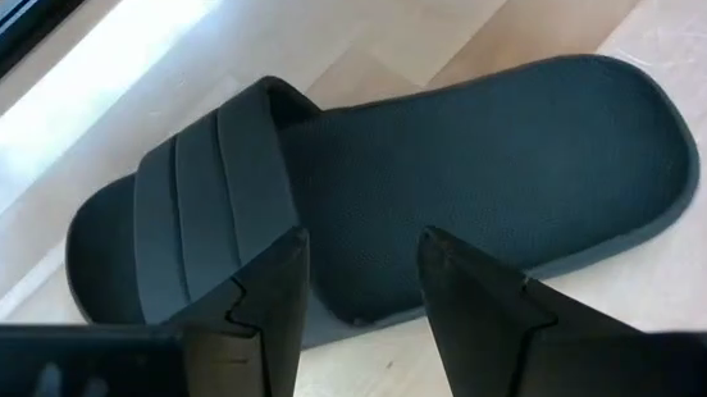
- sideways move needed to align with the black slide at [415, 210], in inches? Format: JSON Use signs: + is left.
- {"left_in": -1.0}
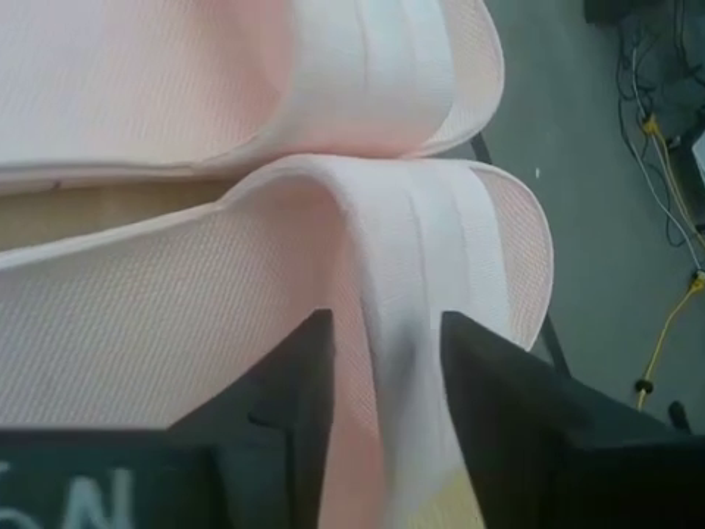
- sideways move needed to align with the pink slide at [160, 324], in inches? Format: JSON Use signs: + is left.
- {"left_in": 2.1}
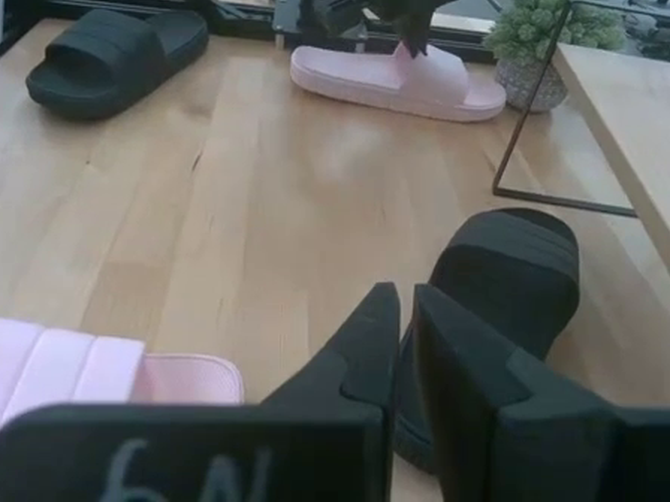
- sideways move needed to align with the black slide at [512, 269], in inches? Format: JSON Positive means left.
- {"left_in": -3.4}
